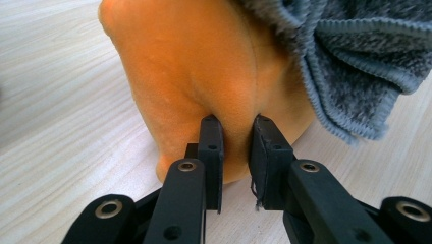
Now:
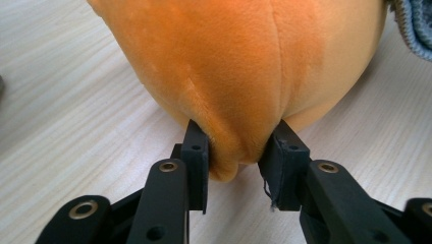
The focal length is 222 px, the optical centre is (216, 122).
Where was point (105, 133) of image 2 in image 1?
[90, 142]
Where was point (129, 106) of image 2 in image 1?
[115, 120]
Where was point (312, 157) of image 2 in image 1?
hidden
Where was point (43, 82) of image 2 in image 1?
[36, 92]
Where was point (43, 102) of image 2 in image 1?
[34, 110]
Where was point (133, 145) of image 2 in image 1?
[115, 155]
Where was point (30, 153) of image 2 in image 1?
[18, 155]
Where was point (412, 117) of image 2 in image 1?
[344, 147]
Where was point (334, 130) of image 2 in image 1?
hidden
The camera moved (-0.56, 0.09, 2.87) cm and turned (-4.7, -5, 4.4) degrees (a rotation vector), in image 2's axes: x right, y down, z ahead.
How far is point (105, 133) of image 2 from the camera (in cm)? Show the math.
In image 1: (90, 142)
Lens distortion: small
Without the rotation = (90, 142) rotated by (4.7, 5, -4.4) degrees = (116, 132)
Parallax in x = 116 - 105 = 11 px
Pixels from centre = 116 - 216 = -100 px
Depth = (focal length · move right - pixels from centre · move ahead) / parallax = (222 · (-0.56) - (-100) · 2.87) / 11 = (-124.32 - (-287)) / 11 = 162.68 / 11 = 14.8 cm
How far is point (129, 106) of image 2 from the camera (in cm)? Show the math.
In image 1: (115, 120)
Lens distortion: small
Without the rotation = (115, 120) rotated by (4.7, 5, -4.4) degrees = (137, 109)
Parallax in x = 137 - 129 = 8 px, too small to triangulate
Estimated depth ≈ 15.5 cm
